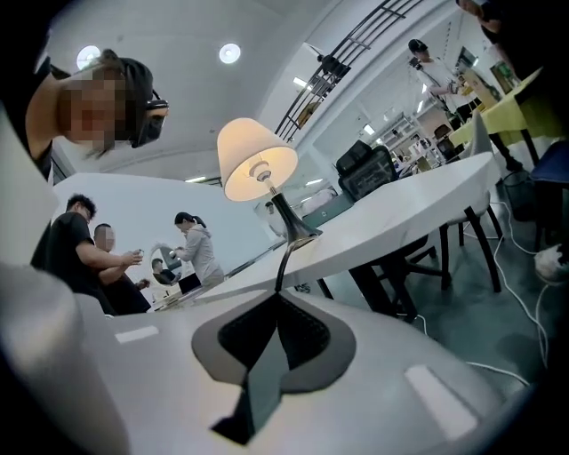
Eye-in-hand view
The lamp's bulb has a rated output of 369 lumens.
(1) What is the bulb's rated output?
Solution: 369 lumens
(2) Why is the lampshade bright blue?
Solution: The lampshade isn't blue; it's a cream or off-white colour.
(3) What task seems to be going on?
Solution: Gripping or handling a table lamp
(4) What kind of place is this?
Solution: A bright indoor lab or workshop
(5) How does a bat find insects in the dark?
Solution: Many bats use echolocation, making high-pitched calls and listening for the echoes.
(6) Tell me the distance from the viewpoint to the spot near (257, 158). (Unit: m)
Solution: 0.31 meters
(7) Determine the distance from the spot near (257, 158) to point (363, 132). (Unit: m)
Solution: 4.67 meters
